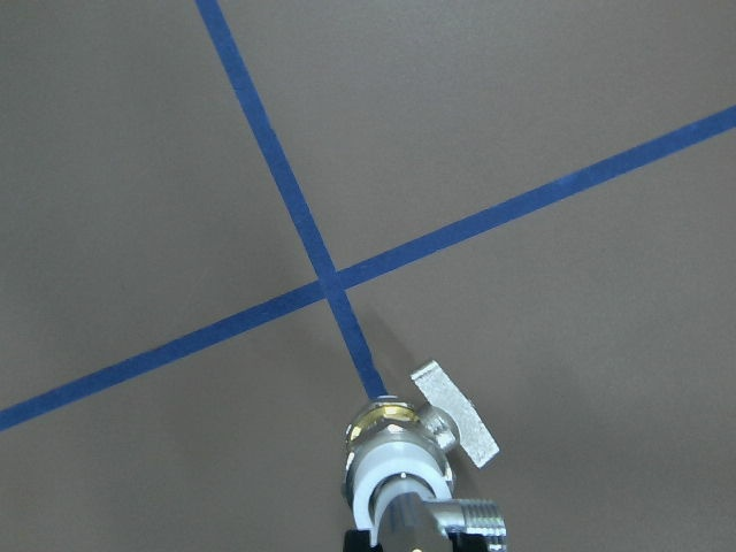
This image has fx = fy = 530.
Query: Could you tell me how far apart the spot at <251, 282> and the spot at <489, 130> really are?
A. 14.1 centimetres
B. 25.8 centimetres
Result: A. 14.1 centimetres
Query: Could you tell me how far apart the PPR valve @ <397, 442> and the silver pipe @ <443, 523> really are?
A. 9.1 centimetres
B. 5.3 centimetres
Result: B. 5.3 centimetres
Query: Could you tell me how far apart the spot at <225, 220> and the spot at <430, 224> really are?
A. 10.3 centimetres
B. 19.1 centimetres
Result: A. 10.3 centimetres
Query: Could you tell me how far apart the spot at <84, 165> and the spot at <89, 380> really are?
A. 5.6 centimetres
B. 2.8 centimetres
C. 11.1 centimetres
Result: C. 11.1 centimetres
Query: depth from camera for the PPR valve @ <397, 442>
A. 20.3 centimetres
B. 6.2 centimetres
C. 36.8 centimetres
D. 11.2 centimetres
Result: A. 20.3 centimetres
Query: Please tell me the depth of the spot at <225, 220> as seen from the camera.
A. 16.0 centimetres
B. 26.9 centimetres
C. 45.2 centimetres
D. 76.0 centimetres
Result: B. 26.9 centimetres
